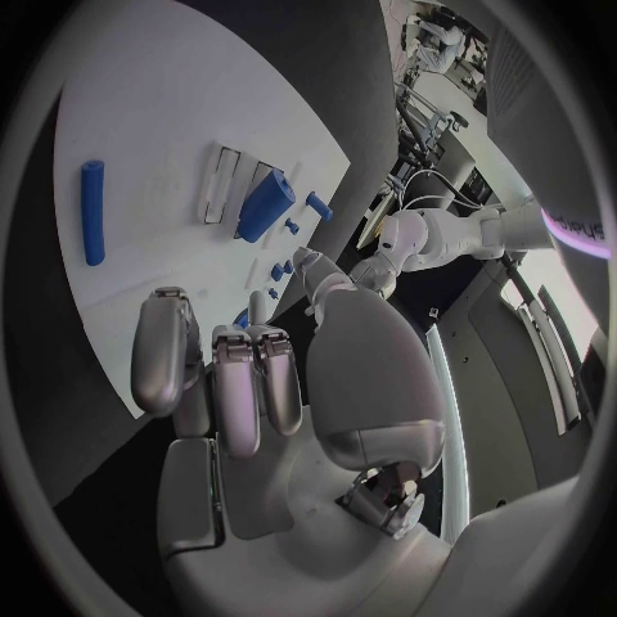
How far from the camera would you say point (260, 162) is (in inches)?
4.95

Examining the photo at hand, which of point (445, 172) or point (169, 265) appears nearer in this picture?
point (169, 265)

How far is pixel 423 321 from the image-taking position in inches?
91.41

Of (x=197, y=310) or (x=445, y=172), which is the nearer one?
(x=197, y=310)

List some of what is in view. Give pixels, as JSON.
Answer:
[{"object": "rod", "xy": [94, 212]}]

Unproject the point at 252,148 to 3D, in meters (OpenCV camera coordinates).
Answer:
(-0.048, -0.117, 0.129)

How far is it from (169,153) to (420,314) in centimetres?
294.3

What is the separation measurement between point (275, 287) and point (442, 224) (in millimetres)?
401

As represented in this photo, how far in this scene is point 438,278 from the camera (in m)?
2.16

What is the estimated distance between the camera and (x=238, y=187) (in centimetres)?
13.1

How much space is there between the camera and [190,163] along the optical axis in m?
0.10

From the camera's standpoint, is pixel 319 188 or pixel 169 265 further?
pixel 319 188

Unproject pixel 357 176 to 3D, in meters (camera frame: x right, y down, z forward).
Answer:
(0.135, -0.265, 0.376)

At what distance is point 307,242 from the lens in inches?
14.86

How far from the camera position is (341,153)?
9.58 inches

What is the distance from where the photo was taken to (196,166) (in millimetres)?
99

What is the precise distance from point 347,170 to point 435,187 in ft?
4.54

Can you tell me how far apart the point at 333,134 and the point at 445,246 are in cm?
30.2
